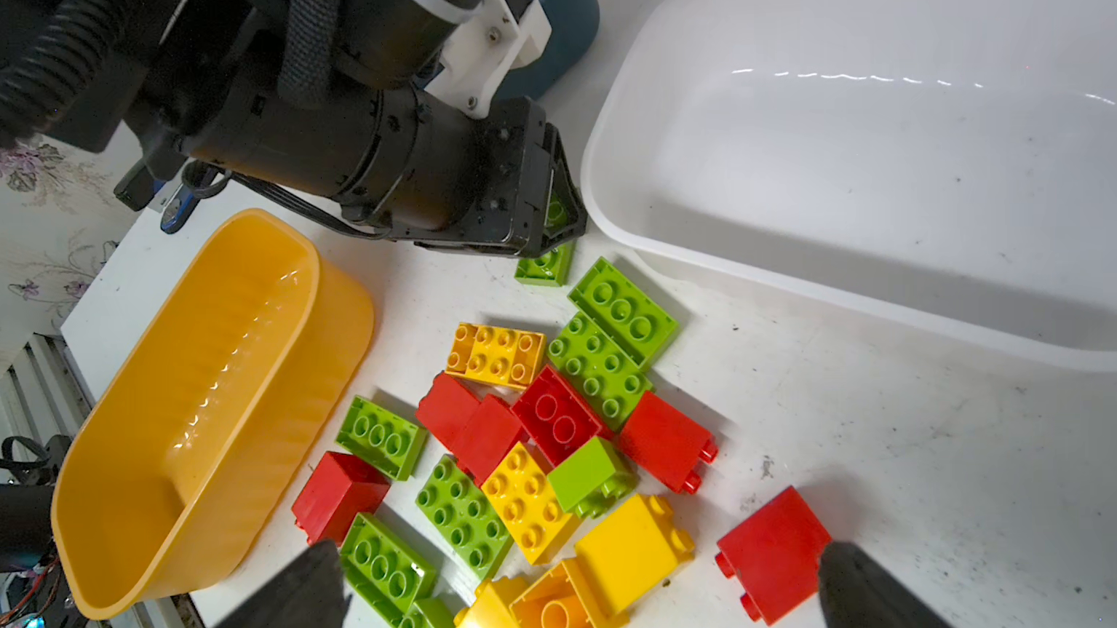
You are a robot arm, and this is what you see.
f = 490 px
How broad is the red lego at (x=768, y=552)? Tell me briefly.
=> Measured across, the red lego at (x=768, y=552) comes to 1.5in.
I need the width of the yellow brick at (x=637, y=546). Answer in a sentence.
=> A grasp on the yellow brick at (x=637, y=546) requires a jaw opening of about 1.7in.
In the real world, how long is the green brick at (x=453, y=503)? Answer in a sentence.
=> The longest visible dimension of the green brick at (x=453, y=503) is 2.5in.
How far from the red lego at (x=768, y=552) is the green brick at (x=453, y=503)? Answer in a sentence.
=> The distance of the green brick at (x=453, y=503) from the red lego at (x=768, y=552) is about 6.8in.
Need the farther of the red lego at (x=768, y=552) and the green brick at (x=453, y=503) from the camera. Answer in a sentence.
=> Between the red lego at (x=768, y=552) and the green brick at (x=453, y=503), the one lying at greater depth is the green brick.
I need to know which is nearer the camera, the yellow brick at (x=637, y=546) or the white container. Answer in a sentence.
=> Weighing the yellow brick at (x=637, y=546) against the white container for camera distance, the nearer is the yellow brick.
